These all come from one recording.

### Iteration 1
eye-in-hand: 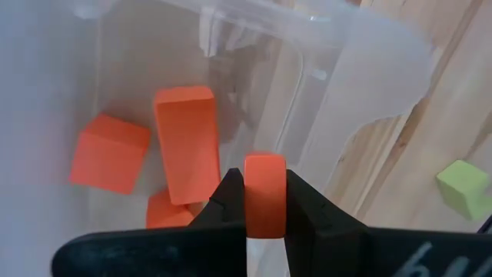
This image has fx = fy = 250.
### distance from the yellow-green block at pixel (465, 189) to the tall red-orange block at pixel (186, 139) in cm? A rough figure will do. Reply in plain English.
Roughly 27 centimetres in a straight line.

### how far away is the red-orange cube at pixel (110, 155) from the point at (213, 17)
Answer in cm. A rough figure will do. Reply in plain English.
Straight line: 9 centimetres.

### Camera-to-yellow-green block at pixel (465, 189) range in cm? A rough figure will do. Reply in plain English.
24 centimetres, roughly.


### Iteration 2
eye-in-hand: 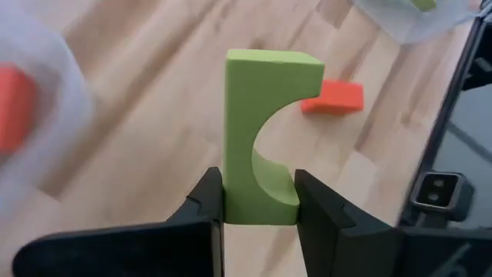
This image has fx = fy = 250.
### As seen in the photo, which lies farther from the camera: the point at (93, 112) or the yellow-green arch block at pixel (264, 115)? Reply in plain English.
Farther: the point at (93, 112)


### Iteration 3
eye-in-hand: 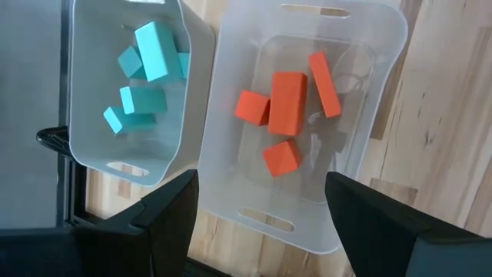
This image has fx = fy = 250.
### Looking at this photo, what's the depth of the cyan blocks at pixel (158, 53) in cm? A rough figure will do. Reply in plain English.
Its depth is about 27 centimetres.


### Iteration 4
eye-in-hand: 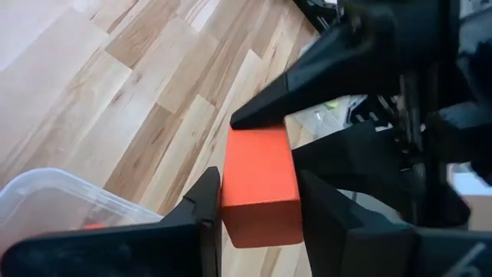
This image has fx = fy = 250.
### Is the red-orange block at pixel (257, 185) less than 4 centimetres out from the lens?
No

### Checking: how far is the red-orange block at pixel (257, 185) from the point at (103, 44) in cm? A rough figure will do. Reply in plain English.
My estimate is 31 centimetres.

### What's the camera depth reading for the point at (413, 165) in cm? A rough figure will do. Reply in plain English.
It's about 13 centimetres away.

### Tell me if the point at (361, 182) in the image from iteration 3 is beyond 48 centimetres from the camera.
No

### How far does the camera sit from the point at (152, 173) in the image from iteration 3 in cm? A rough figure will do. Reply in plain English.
I'd say 29 centimetres.

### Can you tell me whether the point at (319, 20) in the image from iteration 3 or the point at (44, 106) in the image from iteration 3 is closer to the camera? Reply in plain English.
I'd say the point at (319, 20) in the image from iteration 3.

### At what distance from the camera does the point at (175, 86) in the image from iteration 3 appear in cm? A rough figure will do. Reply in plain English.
It's about 32 centimetres away.

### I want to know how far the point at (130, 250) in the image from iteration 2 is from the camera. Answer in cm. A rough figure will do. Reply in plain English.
Depth: 4 centimetres.

